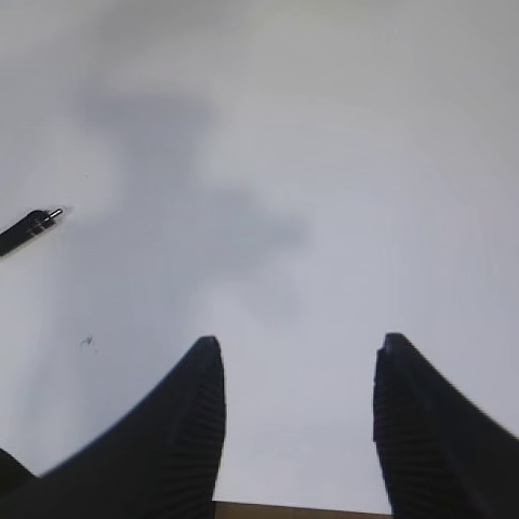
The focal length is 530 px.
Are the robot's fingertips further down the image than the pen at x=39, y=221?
Yes.
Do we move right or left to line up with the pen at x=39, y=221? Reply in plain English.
To line up with the pen at x=39, y=221, the gripper must shift left.
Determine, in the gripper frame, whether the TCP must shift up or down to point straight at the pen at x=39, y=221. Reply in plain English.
For pointing at the pen at x=39, y=221, the required vertical shift in gripper coordinates is down.
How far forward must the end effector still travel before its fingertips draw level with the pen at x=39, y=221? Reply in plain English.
The fingertips would draw level with the pen at x=39, y=221 after a forward move of 0.259 metres.
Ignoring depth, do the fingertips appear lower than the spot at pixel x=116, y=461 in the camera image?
No.
